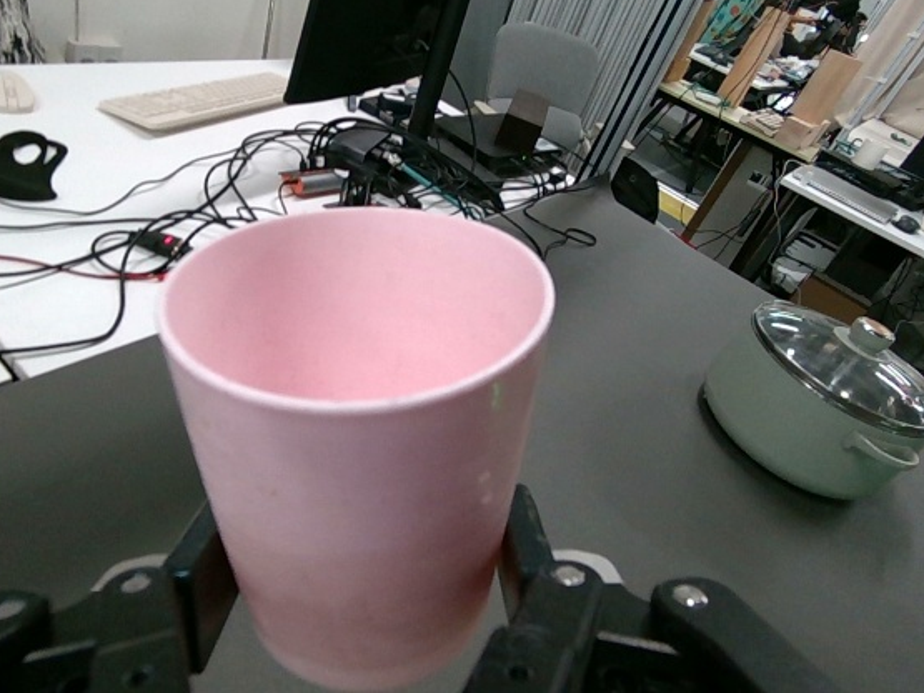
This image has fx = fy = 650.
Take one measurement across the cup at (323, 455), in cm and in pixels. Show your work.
Actual span ~ 9.9 cm
Opposite edges: (279, 661), (377, 208)
Apparent span = sqrt((377 - 279)**2 + (661 - 208)**2) = 463 px
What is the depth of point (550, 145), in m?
1.409
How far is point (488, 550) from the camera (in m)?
0.124
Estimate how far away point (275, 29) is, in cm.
269.5
